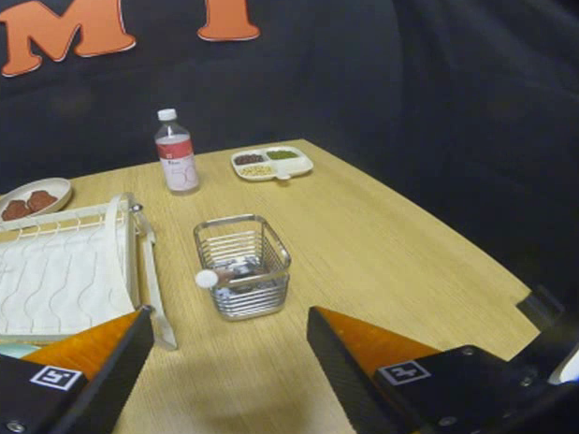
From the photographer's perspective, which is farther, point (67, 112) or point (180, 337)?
point (67, 112)

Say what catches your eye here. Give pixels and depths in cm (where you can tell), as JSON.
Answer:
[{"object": "clear bottle", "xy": [177, 151]}, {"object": "small wire basket", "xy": [243, 267]}, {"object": "wooden table", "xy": [360, 254], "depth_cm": 40.8}, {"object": "white wire dish rack", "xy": [23, 279]}, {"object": "pale green plate", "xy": [2, 349]}]

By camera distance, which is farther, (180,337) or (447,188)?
(447,188)

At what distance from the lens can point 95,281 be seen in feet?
1.06

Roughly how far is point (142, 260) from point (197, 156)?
1.310ft

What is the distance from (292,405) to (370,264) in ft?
0.75

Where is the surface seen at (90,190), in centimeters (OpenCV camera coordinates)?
(-41.1, -6.4, 54.0)

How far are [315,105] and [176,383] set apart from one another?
0.77 meters

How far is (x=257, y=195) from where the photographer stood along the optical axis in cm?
53.3

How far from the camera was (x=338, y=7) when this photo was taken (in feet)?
2.04

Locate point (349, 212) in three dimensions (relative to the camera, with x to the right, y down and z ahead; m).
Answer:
(0.099, -0.008, 0.498)

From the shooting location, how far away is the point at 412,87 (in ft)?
2.57

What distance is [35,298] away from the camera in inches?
10.89

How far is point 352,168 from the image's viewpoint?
0.66 m

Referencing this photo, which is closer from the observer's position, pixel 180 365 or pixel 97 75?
pixel 180 365

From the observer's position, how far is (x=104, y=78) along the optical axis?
540 millimetres

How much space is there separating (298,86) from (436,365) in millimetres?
781

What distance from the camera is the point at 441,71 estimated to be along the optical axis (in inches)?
26.67
